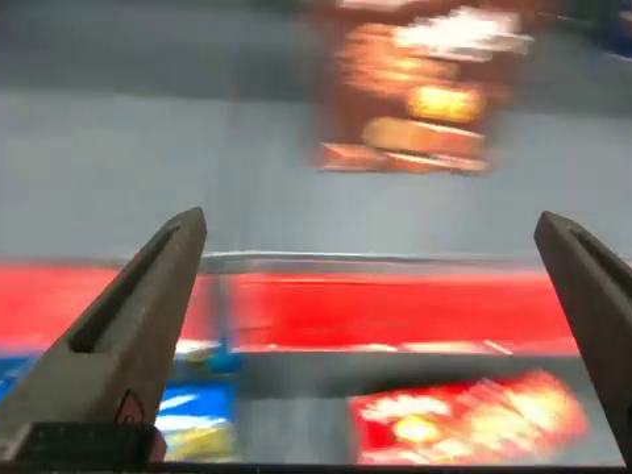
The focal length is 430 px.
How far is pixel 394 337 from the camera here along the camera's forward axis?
217 millimetres

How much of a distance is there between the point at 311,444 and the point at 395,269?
1.365 feet

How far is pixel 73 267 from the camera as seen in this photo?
0.659 ft

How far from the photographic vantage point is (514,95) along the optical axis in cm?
30.8

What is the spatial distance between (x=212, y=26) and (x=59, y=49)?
0.114 m

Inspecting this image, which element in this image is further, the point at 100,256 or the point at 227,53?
the point at 227,53

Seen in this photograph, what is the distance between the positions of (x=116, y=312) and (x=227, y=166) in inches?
6.77

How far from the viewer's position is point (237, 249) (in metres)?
0.210

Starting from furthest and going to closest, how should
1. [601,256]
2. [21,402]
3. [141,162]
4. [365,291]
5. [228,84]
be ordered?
[228,84] > [141,162] > [365,291] > [601,256] > [21,402]

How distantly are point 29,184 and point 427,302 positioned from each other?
0.702 feet

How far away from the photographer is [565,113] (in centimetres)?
29.5

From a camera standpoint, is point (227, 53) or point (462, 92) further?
point (227, 53)

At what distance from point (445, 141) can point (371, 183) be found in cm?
4.7

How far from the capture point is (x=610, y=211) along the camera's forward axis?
233 millimetres

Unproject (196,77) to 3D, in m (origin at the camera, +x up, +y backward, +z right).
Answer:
(0.113, -0.310, -0.084)

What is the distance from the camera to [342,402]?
566 millimetres

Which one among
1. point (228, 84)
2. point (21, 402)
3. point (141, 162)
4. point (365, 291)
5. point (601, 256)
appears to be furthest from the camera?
point (228, 84)

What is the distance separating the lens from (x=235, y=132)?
0.270 m

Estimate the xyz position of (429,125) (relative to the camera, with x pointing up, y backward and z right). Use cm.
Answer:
(5.9, -22.6, 6.1)

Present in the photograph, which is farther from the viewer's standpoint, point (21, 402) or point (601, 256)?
point (601, 256)

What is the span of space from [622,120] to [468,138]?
0.493ft

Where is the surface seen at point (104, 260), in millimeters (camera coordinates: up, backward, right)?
(-11, -204, -96)

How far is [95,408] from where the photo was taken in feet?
0.220
